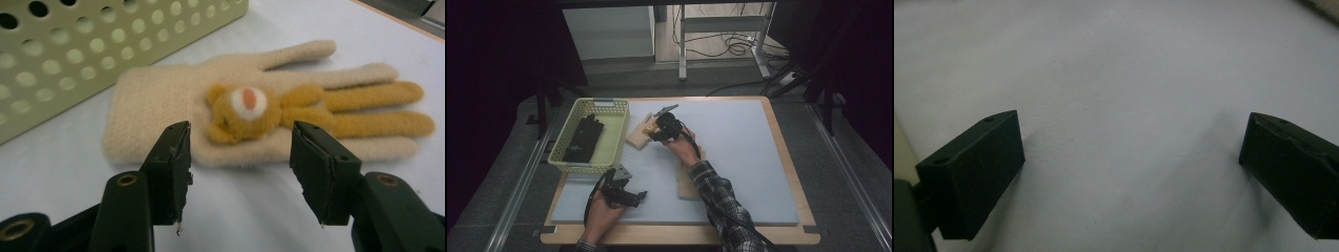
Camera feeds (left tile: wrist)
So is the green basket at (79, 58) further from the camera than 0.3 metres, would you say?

No

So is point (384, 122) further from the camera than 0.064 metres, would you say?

Yes

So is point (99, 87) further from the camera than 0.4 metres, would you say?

No

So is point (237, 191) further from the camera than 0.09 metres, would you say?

Yes

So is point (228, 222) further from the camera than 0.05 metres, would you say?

Yes

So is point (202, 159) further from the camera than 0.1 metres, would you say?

Yes

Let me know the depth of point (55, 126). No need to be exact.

Roughly 0.16 metres from the viewpoint.

